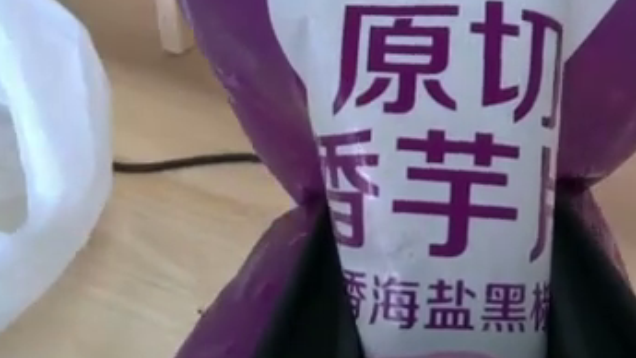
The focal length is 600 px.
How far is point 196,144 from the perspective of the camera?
1.390ft

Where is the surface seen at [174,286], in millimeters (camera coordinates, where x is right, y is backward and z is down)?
(-74, -326, 57)

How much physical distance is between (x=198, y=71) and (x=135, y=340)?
0.850 ft

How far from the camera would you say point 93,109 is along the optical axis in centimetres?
31.7

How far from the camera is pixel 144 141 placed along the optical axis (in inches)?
16.67

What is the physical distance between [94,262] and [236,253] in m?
0.073

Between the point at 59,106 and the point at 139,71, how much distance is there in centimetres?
18.6

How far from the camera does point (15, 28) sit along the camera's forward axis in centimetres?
33.7

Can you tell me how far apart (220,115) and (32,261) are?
208 mm

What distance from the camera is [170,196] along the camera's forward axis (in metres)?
0.381

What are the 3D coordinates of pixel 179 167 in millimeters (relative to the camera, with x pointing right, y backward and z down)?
(-87, -404, -7)

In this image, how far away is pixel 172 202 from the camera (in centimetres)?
37.7

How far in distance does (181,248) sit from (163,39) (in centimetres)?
23.0

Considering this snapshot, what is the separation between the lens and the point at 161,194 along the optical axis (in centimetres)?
38.2

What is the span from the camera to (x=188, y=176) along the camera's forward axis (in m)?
0.398

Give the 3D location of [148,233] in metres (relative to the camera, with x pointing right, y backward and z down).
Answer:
(-0.094, -0.356, 0.031)

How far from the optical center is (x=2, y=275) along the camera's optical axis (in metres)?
0.263
